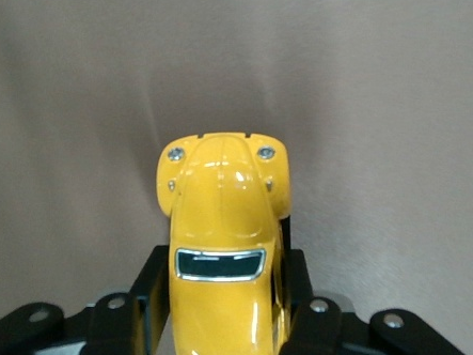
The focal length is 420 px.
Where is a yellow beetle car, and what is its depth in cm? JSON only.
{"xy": [223, 191], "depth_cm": 13.6}
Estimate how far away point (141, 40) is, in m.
0.17
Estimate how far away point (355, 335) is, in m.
0.11
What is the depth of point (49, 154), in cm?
18.2
